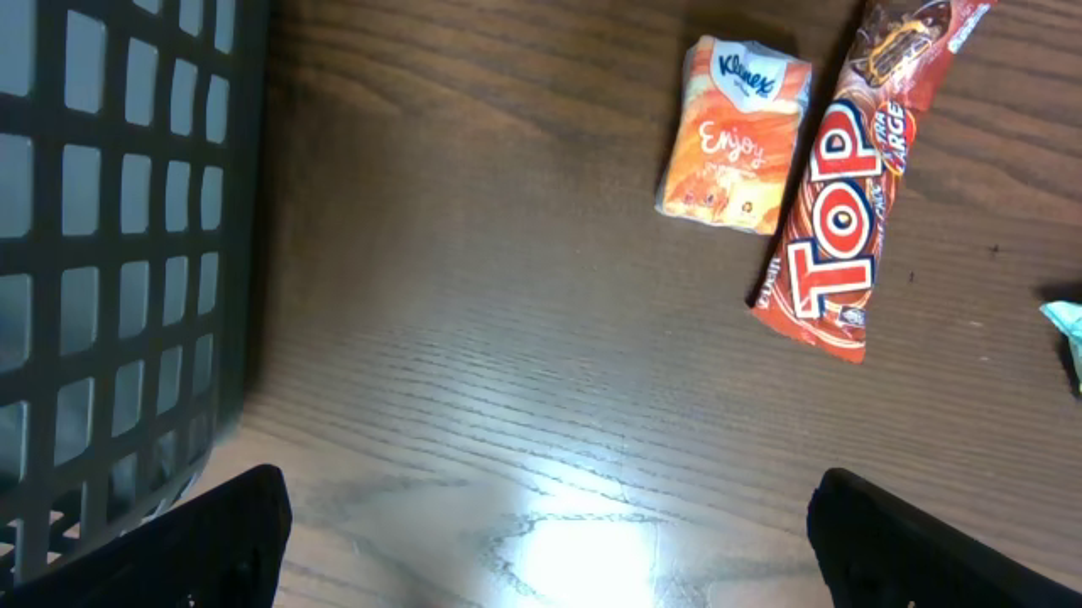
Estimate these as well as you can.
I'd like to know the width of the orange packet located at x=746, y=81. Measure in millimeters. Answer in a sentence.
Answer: The orange packet located at x=746, y=81 is approximately 50 mm in width.
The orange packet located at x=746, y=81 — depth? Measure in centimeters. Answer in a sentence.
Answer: In this image, the depth of the orange packet located at x=746, y=81 is roughly 22.6 cm.
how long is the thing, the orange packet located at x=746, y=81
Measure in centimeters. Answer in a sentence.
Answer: The longest measurement of the orange packet located at x=746, y=81 is around 7.7 cm.
